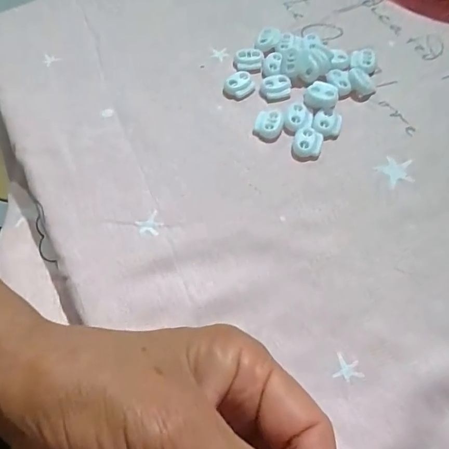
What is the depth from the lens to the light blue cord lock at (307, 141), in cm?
26.4
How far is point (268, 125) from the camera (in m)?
0.270
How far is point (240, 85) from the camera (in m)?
0.284
